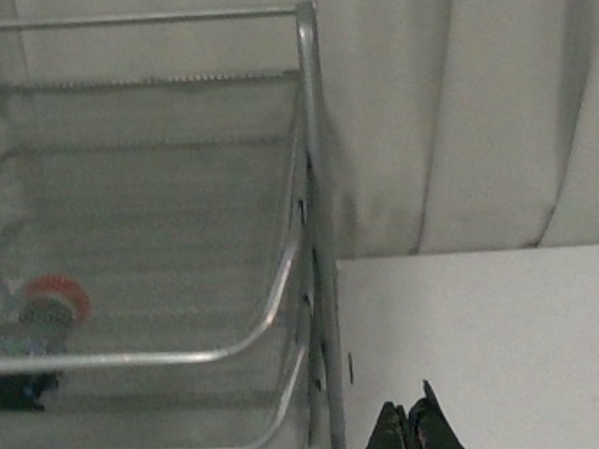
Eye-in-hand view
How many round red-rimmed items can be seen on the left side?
There is one round item with a red rim.
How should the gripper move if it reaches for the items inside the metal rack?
It should move in slowly and steer clear of the metal bars so it doesn't bump or snag on them.
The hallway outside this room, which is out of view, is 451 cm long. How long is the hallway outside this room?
451 cm
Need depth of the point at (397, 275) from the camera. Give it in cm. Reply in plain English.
About 64 centimeters from the camera.
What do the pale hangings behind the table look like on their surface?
They are plain and hang in vertical folds.
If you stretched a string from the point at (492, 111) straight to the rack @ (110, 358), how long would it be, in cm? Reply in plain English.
Best guess: 40 centimeters.
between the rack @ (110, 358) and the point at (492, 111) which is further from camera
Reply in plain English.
The point at (492, 111), by depth.
